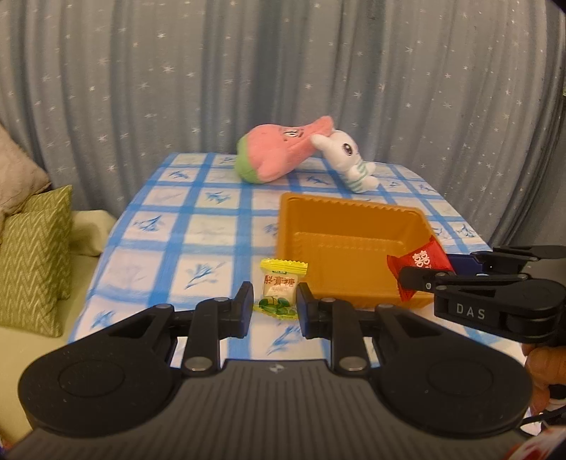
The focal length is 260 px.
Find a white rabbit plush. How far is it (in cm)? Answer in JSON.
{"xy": [339, 149], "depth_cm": 55.0}
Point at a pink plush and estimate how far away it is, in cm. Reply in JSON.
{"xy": [270, 150], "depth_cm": 55.3}
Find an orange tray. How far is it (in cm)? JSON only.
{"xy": [345, 240], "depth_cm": 46.8}
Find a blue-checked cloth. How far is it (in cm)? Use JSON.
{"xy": [197, 230], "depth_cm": 45.6}
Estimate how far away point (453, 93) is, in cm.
70.4
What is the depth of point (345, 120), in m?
0.780
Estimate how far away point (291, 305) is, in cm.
14.3
